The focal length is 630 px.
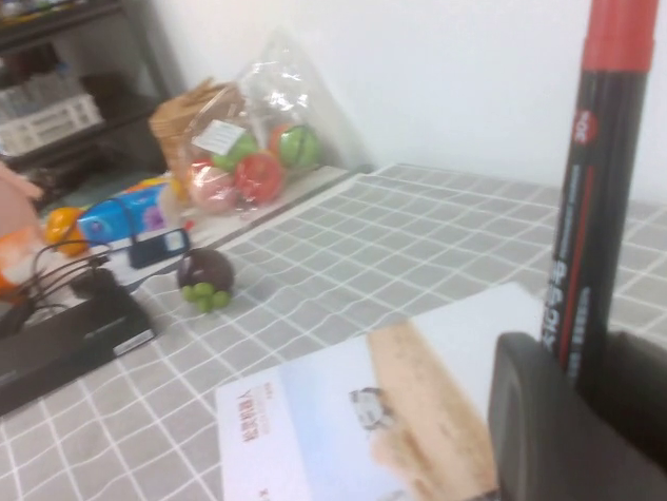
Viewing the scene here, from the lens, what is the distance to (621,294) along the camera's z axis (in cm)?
48.8

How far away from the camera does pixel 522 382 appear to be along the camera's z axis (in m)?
0.09

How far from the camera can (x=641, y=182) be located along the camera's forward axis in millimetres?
621

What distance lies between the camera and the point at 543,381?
0.08m

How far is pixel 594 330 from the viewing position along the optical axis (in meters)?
0.10

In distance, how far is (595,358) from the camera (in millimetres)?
96
